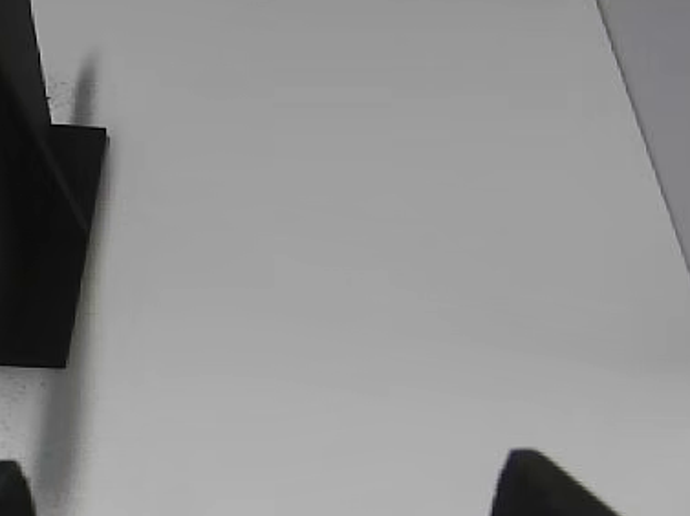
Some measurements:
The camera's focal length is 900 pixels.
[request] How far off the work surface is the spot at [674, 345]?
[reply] It's 0.000 m up.
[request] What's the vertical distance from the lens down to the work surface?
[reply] It's 0.338 m up.
